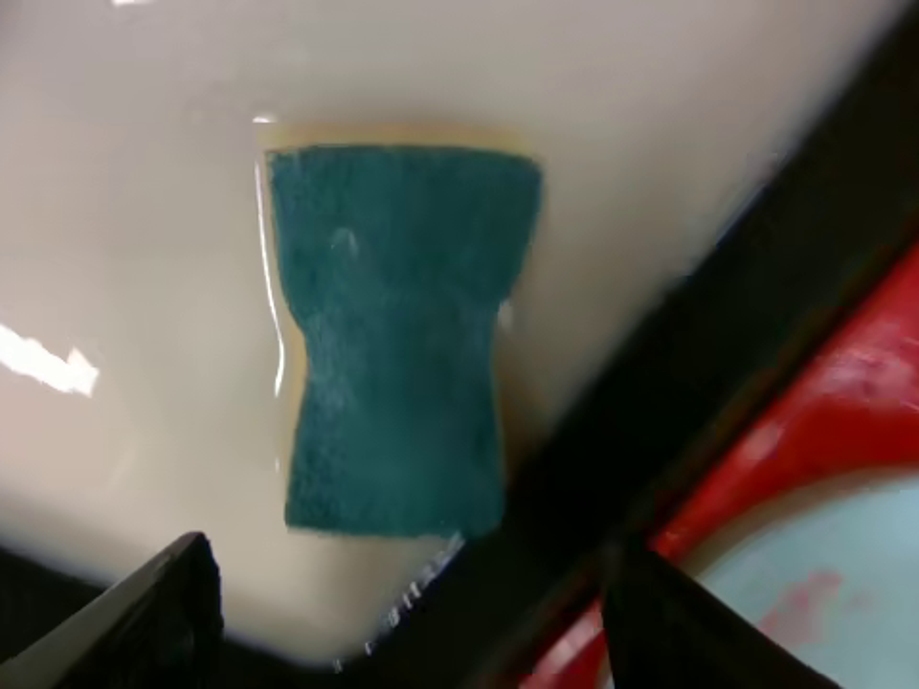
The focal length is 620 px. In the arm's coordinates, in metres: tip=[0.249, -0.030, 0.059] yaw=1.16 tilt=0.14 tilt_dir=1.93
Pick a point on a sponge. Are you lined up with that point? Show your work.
Sponge: pixel (401, 333)
Going straight down, the gripper lands at: (386, 424)
Offset right in the picture ≈ 0.003 m
Offset up in the picture ≈ 0.021 m
Picture right, in the arm's axes = (cos(yaw), sin(yaw)) = (cos(1.16), sin(1.16)) = (0.399, 0.917)
Picture up, in the arm's axes = (-sin(yaw), cos(yaw)) = (-0.917, 0.399)
Move = offset right × picture right + offset up × picture up = 0.003 × (0.399, 0.917) + 0.021 × (-0.917, 0.399) = (-0.018, 0.011) m
Target = tip + move = (0.249, -0.030) + (-0.018, 0.011) = (0.231, -0.019) m
Length of the move = √((-0.018)² + 0.011²) = 0.021 m
Lined up (within 0.02 m)? 0.021 ≥ 0.02, so no
